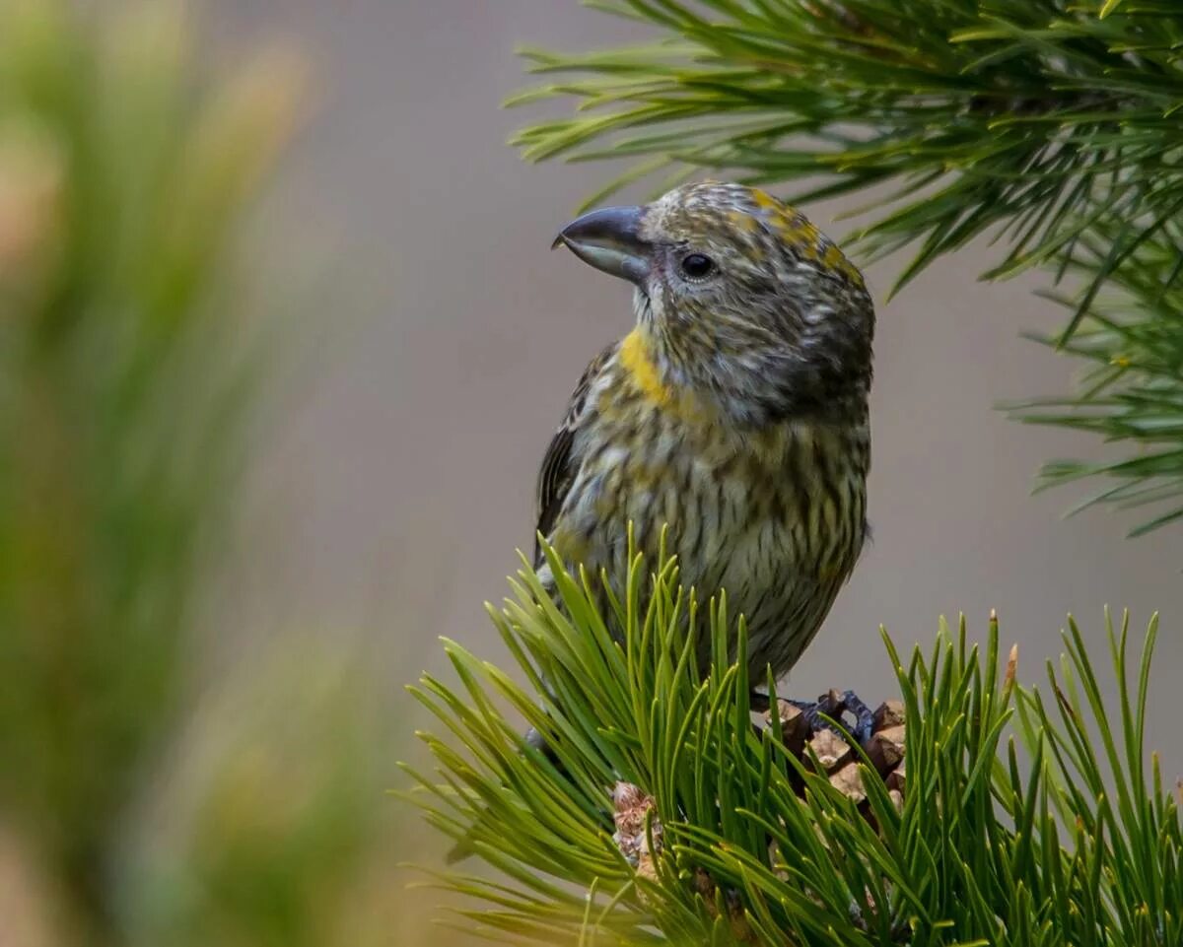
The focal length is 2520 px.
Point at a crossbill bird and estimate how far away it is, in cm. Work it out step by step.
Location: (723, 418)
Edge pixels: (709, 181), (756, 702)
Size in the image = sqrt((756 - 709)**2 + (702 - 181)**2) = 523 px
Actual size ~ 11.3 cm
Depth = focal length * actual size / size in the image = 2520 * 11.3 / 523 = 54.4 cm
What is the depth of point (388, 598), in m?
0.36
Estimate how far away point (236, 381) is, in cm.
36.3
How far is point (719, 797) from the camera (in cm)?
36.1
